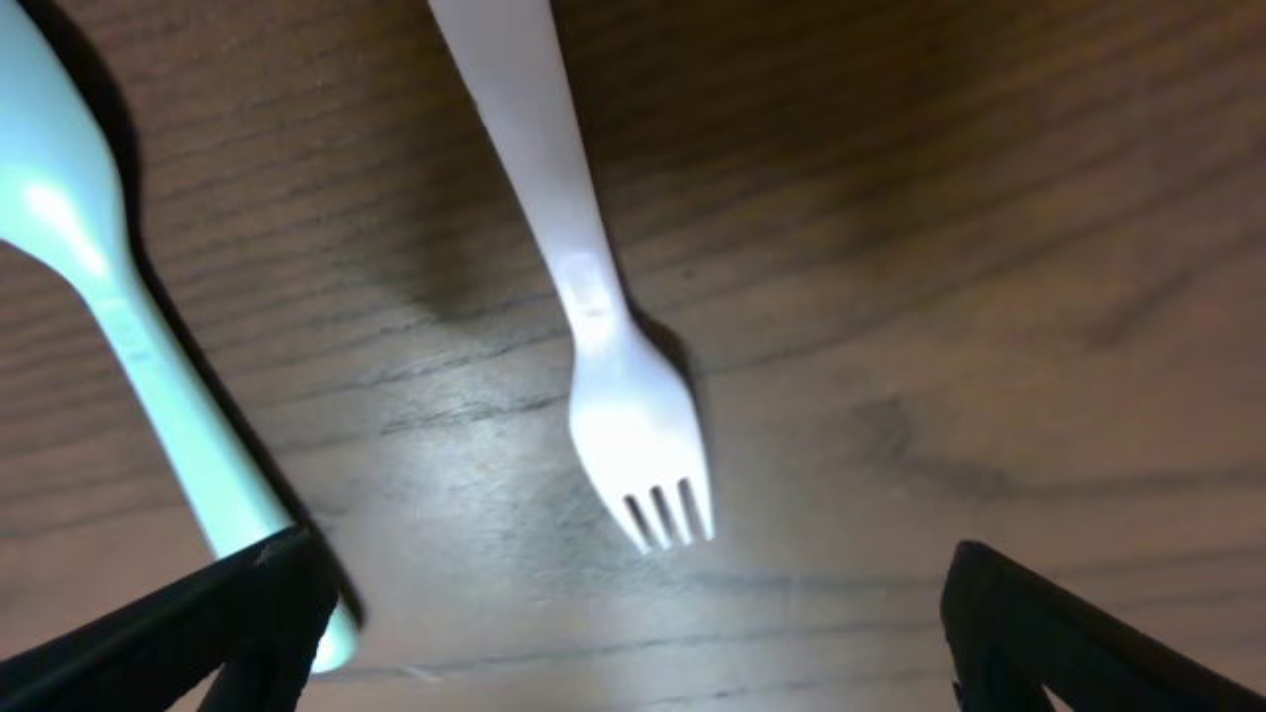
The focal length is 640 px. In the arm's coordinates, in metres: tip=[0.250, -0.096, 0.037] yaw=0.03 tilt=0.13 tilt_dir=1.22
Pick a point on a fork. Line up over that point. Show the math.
Fork: pixel (635, 422)
Going straight down, the gripper lands at: (617, 456)
Error right in the image ≈ 0.004 m
Error up in the image ≈ 0.008 m
Image right, in the arm's axes = (cos(yaw), sin(yaw)) = (cos(0.03), sin(0.03)) = (1.000, 0.030)
Image up, in the arm's axes = (-sin(yaw), cos(yaw)) = (-0.030, 1.000)
Move = error right × image right + error up × image up = 0.004 × (1.000, 0.030) + 0.008 × (-0.030, 1.000) = (0.004, 0.008) m
Target = tip + move = (0.250, -0.096) + (0.004, 0.008) = (0.254, -0.088) m
Distance to move = √(0.004² + 0.008²) = 0.009 m
Lined up already (within 0.02 m)? 0.009 < 0.02, so yes
